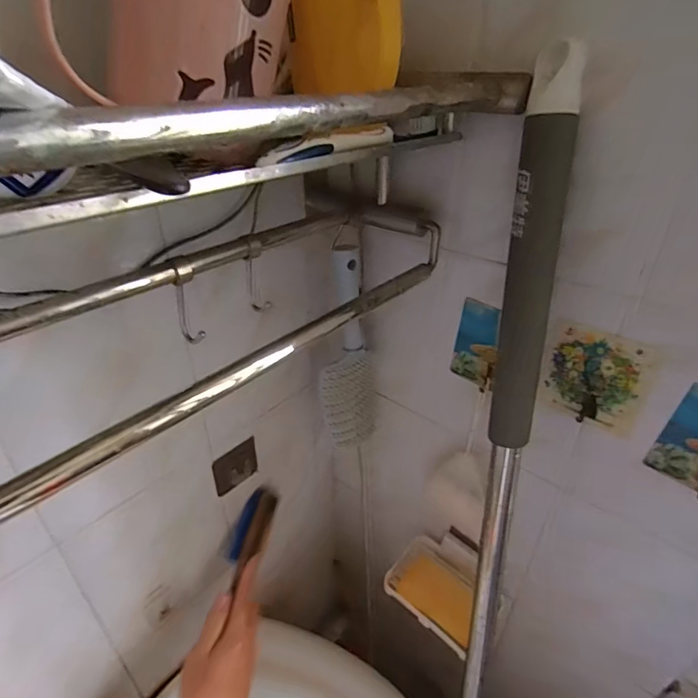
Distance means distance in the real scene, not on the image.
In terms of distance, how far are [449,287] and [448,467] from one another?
0.20 m

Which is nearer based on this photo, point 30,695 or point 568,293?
point 568,293

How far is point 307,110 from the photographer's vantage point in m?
0.18

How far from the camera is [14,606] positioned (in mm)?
359

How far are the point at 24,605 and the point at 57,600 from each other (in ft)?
0.08

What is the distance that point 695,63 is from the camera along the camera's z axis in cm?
26.1

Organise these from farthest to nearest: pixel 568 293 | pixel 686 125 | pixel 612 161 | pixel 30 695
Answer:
pixel 30 695 → pixel 568 293 → pixel 612 161 → pixel 686 125

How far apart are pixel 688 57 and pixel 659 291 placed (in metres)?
0.14

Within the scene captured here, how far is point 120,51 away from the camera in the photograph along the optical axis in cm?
21.7

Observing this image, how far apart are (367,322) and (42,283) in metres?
0.31

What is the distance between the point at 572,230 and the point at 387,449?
353 millimetres

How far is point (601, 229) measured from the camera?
320mm

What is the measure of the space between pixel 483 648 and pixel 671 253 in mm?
403

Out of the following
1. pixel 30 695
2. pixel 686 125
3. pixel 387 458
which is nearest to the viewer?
pixel 686 125

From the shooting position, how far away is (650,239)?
0.30 meters

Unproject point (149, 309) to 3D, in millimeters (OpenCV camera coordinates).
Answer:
(-164, -32, 367)

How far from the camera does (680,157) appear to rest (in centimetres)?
27.9

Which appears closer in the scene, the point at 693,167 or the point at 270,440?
the point at 693,167

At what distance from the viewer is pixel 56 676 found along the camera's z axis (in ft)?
1.37

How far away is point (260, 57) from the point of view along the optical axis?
228mm

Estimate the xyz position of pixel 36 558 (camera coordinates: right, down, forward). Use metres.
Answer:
(-0.255, 0.171, 0.362)

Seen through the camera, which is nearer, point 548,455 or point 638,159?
point 638,159

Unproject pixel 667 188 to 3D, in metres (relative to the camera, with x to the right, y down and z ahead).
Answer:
(0.206, -0.104, 0.288)
